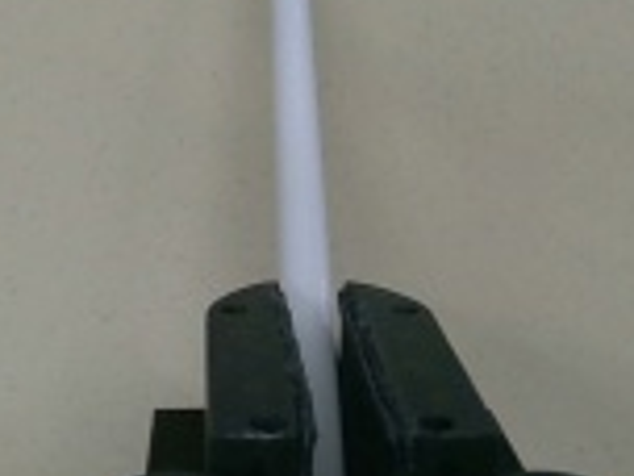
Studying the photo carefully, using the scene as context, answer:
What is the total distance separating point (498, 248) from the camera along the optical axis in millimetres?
142

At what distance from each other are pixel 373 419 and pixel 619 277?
0.240 ft

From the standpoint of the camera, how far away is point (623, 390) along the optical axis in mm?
132

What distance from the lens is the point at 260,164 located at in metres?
0.147

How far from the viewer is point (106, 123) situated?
148 millimetres

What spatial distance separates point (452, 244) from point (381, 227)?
0.011 meters

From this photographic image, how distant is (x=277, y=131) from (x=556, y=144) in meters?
0.046

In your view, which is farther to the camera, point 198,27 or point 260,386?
point 198,27

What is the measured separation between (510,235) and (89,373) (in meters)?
0.067

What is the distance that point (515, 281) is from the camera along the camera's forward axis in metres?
0.139

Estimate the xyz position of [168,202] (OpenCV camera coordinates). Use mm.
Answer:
(-23, -5, 142)

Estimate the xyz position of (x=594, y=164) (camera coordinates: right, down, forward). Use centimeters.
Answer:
(4.4, -1.1, 15.2)

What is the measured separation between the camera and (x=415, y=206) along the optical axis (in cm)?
14.5

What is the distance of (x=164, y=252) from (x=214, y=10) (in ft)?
0.162

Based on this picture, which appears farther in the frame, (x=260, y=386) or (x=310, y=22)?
(x=310, y=22)

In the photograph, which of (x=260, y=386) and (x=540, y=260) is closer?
(x=260, y=386)

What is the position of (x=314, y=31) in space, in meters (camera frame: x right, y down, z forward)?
(-0.001, -0.036, 0.161)

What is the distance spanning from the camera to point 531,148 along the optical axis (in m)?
0.152

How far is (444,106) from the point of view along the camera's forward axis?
0.155 metres

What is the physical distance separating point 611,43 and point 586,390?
0.216 ft

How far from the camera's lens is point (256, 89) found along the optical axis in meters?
0.154
